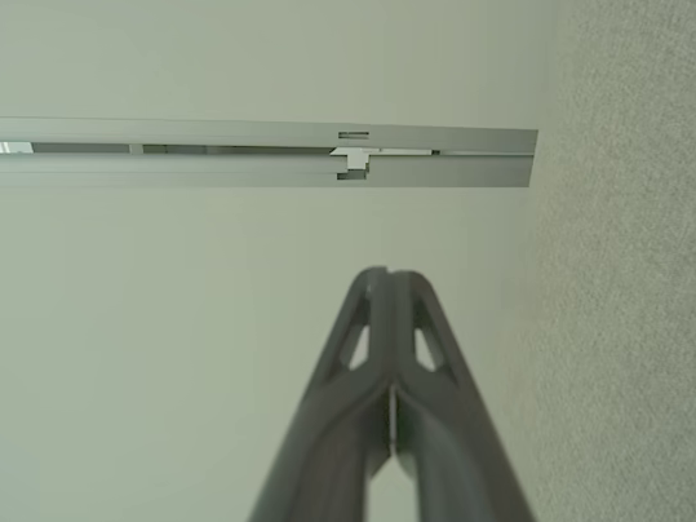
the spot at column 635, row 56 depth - 27.4 centimetres
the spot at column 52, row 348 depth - 77.6 centimetres
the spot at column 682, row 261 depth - 23.7 centimetres
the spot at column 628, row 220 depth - 28.4 centimetres
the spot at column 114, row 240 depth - 70.7 centimetres
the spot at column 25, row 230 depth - 69.6 centimetres
